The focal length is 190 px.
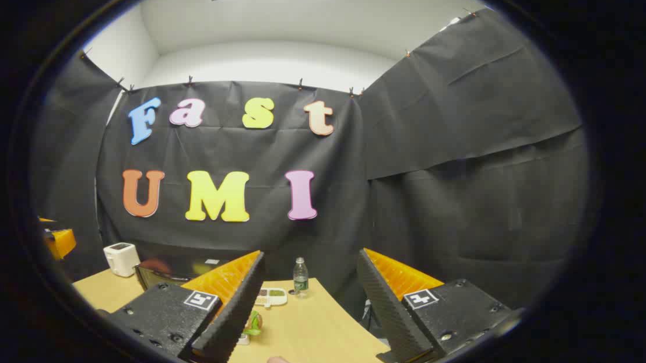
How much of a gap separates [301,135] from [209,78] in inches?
35.96

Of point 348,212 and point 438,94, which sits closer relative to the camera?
point 438,94

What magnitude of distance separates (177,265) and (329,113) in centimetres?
143.8

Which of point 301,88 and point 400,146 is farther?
point 301,88

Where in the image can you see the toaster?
[120,258]

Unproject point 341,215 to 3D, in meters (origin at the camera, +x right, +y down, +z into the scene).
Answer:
(0.110, 0.226, 1.090)

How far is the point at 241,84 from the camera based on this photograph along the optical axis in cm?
104.0

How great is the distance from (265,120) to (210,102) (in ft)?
1.36

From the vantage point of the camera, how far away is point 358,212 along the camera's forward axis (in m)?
1.10

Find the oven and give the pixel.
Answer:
(164, 272)

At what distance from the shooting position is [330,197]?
3.650ft

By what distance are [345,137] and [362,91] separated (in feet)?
1.61

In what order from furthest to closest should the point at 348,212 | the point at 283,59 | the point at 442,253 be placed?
1. the point at 283,59
2. the point at 348,212
3. the point at 442,253

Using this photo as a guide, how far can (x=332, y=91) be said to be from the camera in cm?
126.5

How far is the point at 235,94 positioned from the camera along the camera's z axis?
101.4cm

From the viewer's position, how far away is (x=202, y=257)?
2.520 feet

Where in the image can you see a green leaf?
(253,321)

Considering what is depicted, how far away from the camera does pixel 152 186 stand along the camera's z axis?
0.72 meters

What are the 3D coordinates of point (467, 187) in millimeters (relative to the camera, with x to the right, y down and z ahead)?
(545, 27, 546)

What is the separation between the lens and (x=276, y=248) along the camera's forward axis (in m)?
0.94
